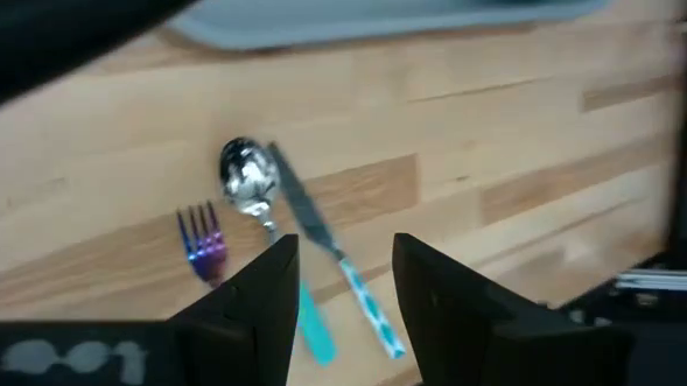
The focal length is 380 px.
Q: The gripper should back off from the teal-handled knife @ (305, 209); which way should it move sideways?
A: Right
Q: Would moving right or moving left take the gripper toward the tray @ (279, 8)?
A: Left
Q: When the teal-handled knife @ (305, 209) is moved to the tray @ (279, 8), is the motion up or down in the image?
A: Up
